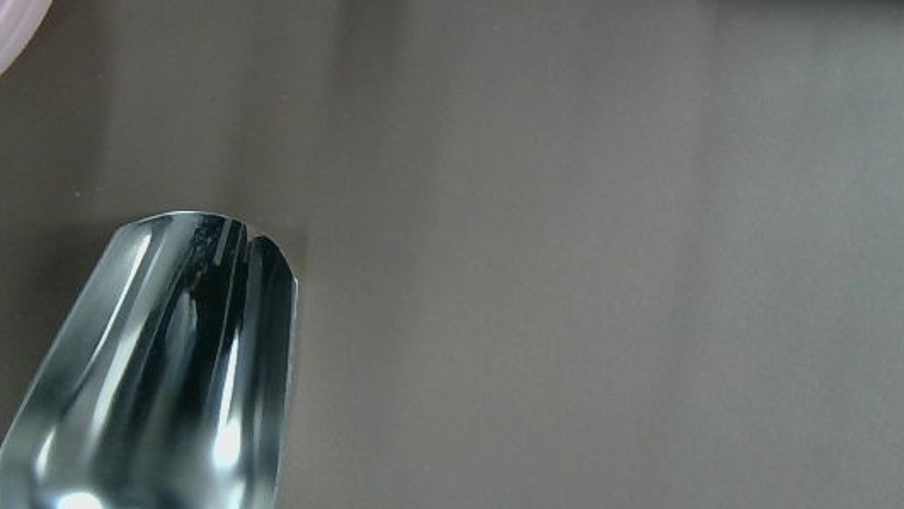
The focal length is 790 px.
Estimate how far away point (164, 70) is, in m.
0.307
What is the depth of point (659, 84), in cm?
31.8
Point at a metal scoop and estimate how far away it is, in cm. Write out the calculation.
Location: (135, 486)
Opposite edges: (26, 398), (284, 433)
Size in pixels = sqrt((284 - 26)^2 + (433 - 398)^2) = 260 px
Actual size: about 9.2 cm
Distance = focal length * actual size / size in pixels = 790 * 9.2 / 260 = 28.0 cm
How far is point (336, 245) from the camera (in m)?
0.314
